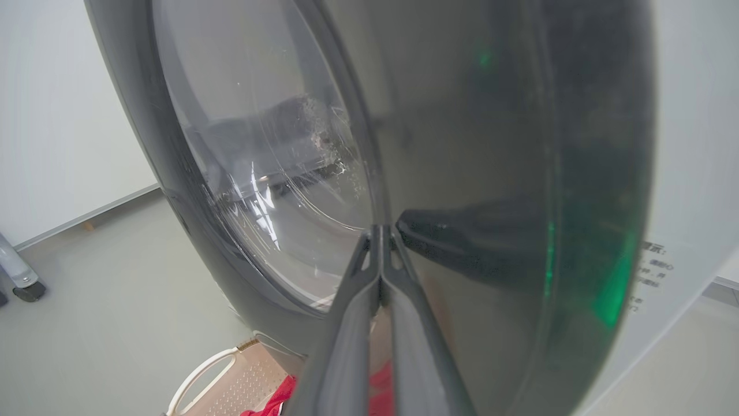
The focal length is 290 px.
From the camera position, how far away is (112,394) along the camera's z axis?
47.4 centimetres

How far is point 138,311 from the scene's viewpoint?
62.1 centimetres

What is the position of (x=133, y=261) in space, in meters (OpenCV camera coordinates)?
(-0.630, 0.146, 0.751)

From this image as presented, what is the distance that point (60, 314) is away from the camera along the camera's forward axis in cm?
60.4

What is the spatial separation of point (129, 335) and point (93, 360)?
68 millimetres

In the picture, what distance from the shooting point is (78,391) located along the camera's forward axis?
0.473 meters

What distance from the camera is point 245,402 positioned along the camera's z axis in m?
0.435

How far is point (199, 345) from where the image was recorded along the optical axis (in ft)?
1.838

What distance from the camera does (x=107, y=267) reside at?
2.392 feet

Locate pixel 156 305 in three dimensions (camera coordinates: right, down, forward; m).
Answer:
(-0.479, 0.225, 0.635)

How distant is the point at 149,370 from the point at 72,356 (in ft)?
0.572

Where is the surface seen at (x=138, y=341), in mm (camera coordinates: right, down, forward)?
(-465, 274, 562)

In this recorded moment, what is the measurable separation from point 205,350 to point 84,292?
15.22 inches

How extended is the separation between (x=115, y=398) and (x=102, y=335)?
0.164m

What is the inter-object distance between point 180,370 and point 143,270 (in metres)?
0.341

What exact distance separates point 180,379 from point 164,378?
3.0cm

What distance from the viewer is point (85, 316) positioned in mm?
604

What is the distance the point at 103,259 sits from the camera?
754 mm
